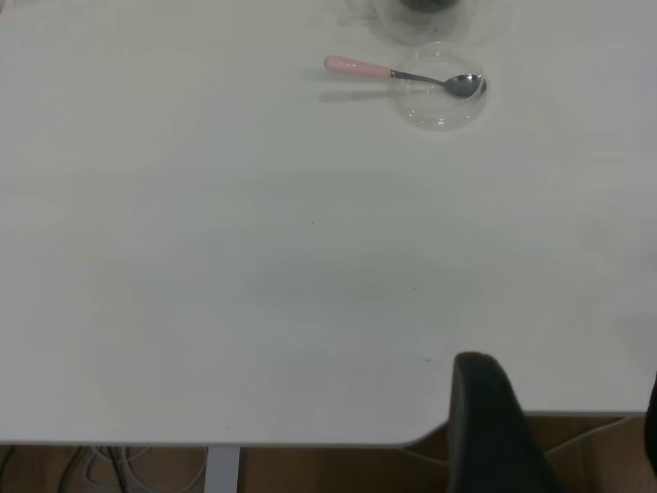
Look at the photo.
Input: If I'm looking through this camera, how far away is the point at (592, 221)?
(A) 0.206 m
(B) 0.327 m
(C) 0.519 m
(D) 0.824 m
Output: C
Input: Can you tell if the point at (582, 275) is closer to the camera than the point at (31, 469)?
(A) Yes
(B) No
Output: A
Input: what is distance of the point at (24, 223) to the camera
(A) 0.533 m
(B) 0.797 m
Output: A
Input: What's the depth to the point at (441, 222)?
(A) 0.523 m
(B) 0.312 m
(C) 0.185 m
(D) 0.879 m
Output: A
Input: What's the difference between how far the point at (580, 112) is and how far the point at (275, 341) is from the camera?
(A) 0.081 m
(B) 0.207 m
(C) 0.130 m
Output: A
